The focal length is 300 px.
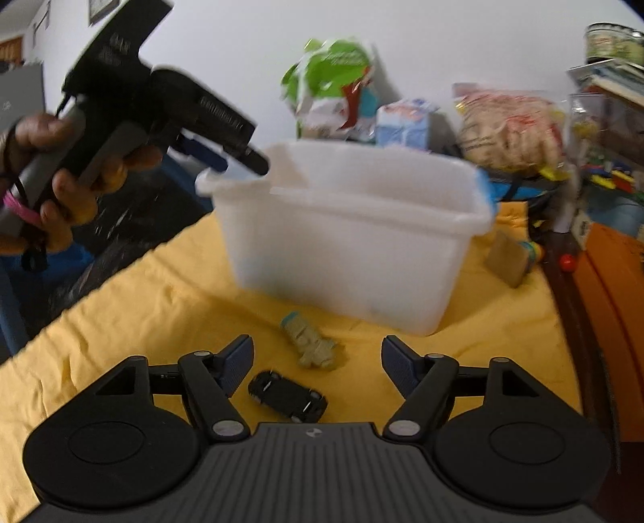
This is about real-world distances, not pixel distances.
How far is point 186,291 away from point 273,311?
0.116 metres

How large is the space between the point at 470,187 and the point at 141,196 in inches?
38.47

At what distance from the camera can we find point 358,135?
613 millimetres

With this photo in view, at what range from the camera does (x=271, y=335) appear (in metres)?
0.292

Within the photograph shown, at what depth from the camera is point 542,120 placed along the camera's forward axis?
385 millimetres

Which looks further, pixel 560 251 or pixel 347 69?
pixel 347 69

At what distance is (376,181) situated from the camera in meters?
0.380

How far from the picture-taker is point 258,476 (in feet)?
0.138

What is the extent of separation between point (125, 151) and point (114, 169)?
1.6 centimetres

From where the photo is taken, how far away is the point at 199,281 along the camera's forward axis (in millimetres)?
363

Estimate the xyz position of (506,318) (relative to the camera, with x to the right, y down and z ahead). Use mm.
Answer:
(209, 55, 284)

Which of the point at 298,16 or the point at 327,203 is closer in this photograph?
the point at 327,203

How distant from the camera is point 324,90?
558 millimetres

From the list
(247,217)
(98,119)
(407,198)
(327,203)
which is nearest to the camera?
(98,119)

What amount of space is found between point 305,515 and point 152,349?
293 millimetres

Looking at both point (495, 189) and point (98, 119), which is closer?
point (98, 119)

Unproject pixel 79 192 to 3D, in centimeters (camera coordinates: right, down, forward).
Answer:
(-15.3, -4.9, 14.2)

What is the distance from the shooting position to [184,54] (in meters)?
0.765

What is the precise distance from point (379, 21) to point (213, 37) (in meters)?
0.529

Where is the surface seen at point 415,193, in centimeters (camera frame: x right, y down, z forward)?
(12.6, -9.8, 36.9)

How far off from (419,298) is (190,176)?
724mm

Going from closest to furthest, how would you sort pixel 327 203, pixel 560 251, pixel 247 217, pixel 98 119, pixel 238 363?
pixel 238 363 → pixel 98 119 → pixel 327 203 → pixel 247 217 → pixel 560 251

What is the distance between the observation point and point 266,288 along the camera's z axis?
336mm
